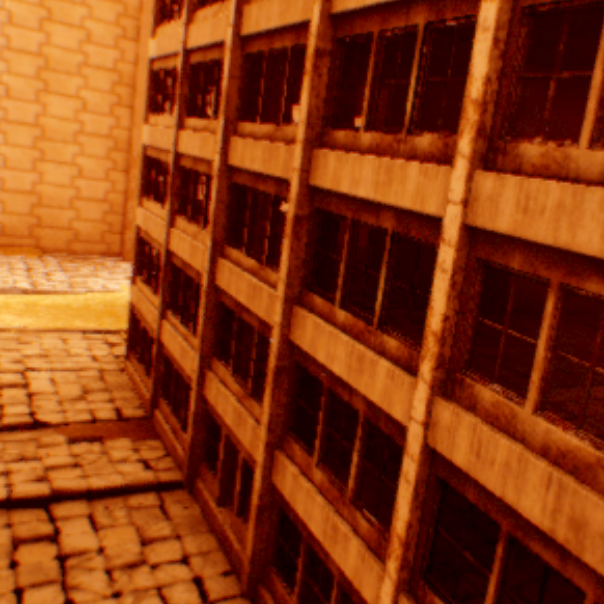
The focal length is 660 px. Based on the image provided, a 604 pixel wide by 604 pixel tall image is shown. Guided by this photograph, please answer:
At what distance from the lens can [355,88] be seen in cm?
1261

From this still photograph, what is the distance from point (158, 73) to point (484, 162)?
19.5 m

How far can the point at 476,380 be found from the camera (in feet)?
26.9

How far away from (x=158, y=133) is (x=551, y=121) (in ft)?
43.3

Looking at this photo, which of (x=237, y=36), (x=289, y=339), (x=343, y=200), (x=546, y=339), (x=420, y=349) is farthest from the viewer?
(x=237, y=36)

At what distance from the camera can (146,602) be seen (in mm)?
14168

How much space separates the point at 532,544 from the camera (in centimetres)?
711

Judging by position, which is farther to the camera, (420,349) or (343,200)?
(343,200)

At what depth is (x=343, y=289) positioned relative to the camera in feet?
38.1

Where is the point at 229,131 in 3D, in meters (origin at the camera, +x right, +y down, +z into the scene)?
(-1.61, -4.16, 17.01)

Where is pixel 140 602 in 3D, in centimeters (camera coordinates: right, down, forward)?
(-312, 611, 1416)

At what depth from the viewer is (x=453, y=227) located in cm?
836

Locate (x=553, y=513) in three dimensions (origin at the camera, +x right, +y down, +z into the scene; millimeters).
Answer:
(2687, 2263, 6664)

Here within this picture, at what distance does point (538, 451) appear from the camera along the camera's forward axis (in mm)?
7075

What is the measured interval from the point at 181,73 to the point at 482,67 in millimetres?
14907

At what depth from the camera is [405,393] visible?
9387mm

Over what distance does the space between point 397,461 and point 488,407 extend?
627 cm

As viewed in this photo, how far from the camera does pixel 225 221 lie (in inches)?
689

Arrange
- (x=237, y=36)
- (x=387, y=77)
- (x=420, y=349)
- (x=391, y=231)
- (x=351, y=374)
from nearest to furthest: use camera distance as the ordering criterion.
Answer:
(x=420, y=349) → (x=391, y=231) → (x=351, y=374) → (x=237, y=36) → (x=387, y=77)

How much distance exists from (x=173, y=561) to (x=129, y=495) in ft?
10.6

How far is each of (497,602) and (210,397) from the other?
11.1 meters

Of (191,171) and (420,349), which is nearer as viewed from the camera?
(420,349)

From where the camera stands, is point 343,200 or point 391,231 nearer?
point 391,231
